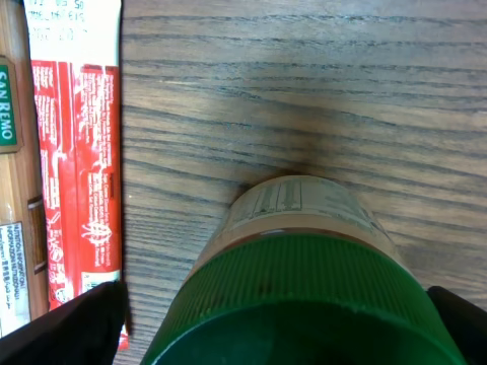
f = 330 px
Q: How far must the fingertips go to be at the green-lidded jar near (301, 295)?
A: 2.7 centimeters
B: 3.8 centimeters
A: B
